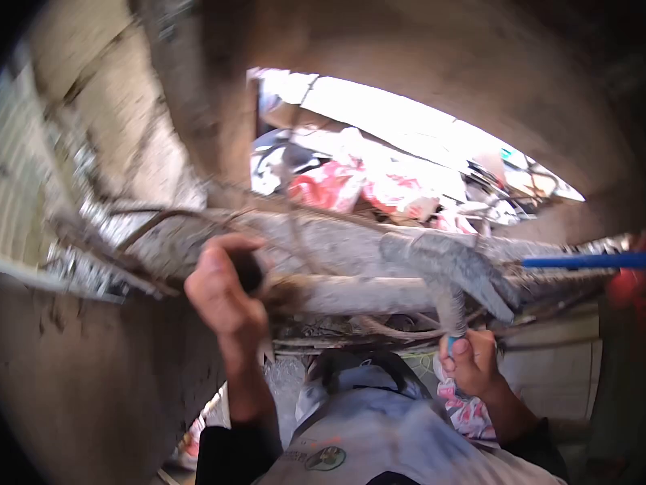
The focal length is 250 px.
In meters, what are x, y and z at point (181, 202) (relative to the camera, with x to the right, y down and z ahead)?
(-0.355, -0.100, 0.540)

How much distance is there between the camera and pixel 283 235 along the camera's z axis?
324mm

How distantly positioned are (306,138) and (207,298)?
1168 mm

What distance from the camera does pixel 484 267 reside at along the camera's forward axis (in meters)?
0.147

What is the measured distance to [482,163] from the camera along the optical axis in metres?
1.529

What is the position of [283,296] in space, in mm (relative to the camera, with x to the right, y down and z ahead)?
(-38, 52, 235)

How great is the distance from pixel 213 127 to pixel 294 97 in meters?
1.192

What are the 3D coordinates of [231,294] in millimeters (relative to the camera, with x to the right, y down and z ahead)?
(-68, 38, 172)

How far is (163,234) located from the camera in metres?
0.298

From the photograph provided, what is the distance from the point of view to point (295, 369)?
1552 mm

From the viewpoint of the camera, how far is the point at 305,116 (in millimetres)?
1262

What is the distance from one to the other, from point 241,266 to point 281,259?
0.410ft

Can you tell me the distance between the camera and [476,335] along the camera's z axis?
0.221 m

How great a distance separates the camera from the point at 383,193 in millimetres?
969

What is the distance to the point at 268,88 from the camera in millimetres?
1122
